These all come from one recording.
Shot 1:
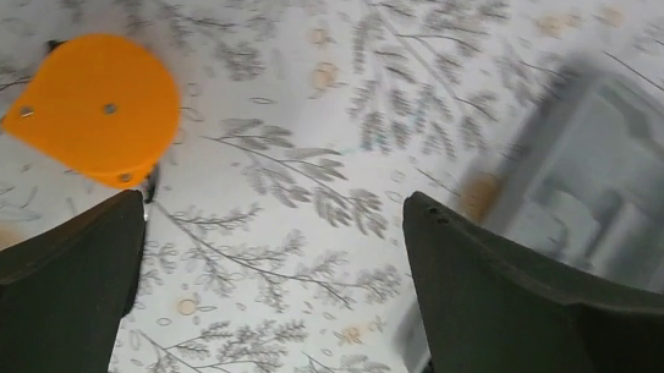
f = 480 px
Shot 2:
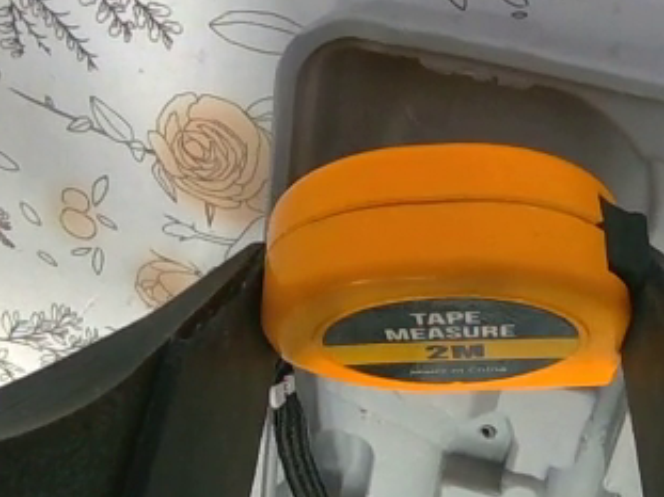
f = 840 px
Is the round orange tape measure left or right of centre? Right
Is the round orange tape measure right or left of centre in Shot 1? Left
